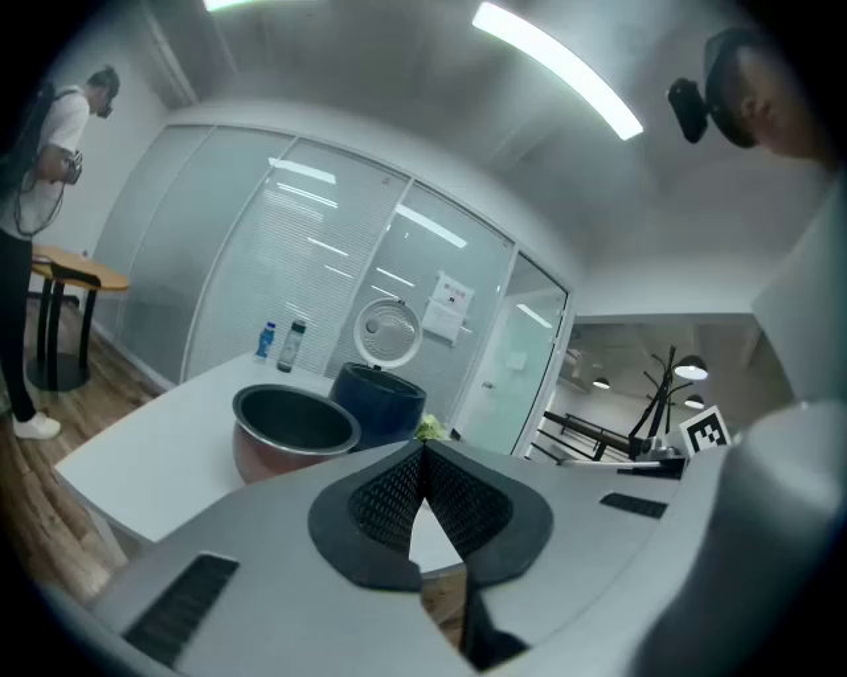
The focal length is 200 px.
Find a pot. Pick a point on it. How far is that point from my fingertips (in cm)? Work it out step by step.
Where the fingertips would meet: pixel (436, 433), depth ≈ 11.0 cm
Pot: pixel (387, 405), depth ≈ 47.1 cm
Ahead = object depth − fingertip depth = 47.1 − 11.0 = 36.1 cm
Right of the fingertips ≈ -9.4 cm
Down from the fingertips ≈ 10.2 cm
Straight-line distance = √(ahead² + right² + down²) = √(36.1² + (-9.4)² + 10.2²) = 38.7 cm
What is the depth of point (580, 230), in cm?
200.6
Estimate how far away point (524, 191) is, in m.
1.73
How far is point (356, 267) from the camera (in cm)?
134.0
